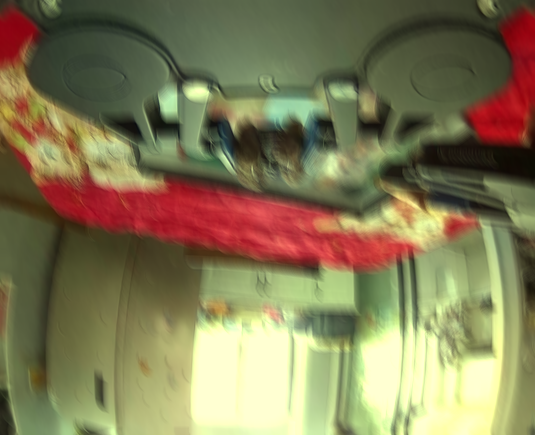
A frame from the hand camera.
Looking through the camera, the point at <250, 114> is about 231 millimetres away.
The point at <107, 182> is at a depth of 348 millimetres.
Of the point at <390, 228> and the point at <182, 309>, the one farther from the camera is the point at <182, 309>.
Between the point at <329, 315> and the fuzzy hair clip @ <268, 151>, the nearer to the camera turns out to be the fuzzy hair clip @ <268, 151>.
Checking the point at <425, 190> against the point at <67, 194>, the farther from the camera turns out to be the point at <67, 194>.
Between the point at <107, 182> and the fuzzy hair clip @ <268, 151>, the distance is 348 millimetres.
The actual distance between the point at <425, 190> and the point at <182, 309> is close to 1336 millimetres.
